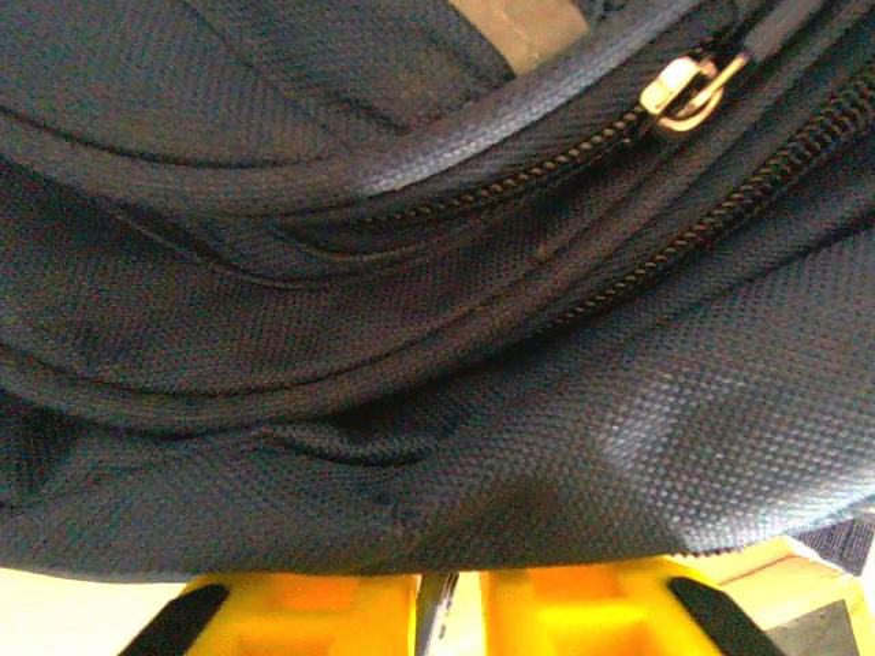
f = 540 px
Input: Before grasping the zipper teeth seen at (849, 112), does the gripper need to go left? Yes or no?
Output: No.
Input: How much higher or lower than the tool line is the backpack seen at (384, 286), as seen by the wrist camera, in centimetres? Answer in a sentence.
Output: In the end effector frame, the vertical misalignment between the approach axis and the backpack is 3.8 cm up.
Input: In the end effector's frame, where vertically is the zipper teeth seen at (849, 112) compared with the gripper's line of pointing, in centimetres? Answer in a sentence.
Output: On the wrist cam picture, the zipper teeth seen at (849, 112) is away from where the fingers aim, vertically, by 6.7 cm up.
